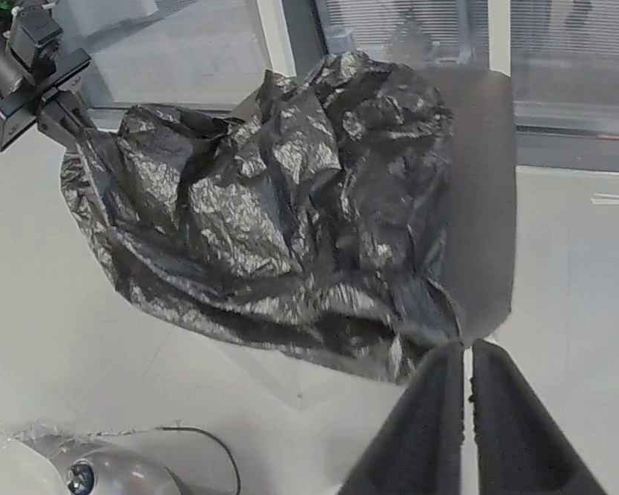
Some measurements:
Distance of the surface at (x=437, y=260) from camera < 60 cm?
yes
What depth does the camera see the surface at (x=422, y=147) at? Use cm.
27.6 cm
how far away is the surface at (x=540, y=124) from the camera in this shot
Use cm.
80.9 cm
